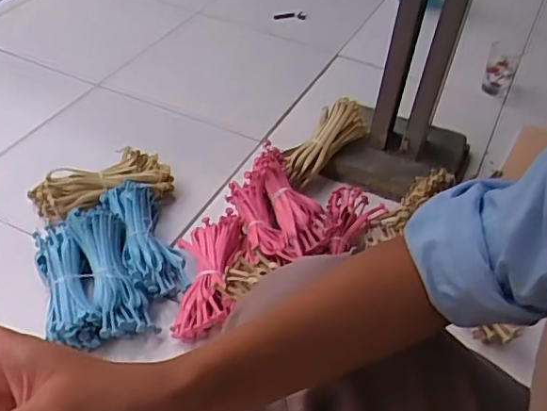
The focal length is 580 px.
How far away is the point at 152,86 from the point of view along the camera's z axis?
138.9cm

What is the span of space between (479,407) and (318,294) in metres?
0.176

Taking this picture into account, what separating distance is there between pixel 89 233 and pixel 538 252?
2.201ft

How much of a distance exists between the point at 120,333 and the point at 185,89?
88.1 centimetres

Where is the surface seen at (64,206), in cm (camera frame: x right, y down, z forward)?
(-33.1, 0.2, 92.1)

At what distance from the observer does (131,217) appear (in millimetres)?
877

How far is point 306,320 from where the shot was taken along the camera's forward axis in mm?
313

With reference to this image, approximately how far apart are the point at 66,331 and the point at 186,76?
89.3 centimetres

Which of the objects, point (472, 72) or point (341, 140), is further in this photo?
point (472, 72)

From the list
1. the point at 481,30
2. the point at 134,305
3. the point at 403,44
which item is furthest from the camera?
the point at 481,30

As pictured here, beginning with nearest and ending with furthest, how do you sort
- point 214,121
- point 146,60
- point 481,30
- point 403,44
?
point 403,44, point 481,30, point 146,60, point 214,121

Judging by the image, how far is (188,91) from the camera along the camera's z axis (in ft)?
4.975

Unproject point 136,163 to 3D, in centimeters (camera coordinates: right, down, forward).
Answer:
(-22.5, -6.9, 95.2)

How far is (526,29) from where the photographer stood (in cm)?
120.8

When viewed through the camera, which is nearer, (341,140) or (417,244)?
(417,244)

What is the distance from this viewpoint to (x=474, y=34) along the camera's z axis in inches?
44.00

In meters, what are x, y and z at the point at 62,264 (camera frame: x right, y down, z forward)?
(-0.295, 0.082, 0.812)

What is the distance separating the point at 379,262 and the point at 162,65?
114.9 centimetres

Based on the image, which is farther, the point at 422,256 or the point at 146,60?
the point at 146,60

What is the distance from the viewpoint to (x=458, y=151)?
103.3 cm

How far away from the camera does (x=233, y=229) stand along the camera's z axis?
2.858 feet

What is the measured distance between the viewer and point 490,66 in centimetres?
120.1

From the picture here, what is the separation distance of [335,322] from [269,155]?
1.953 feet
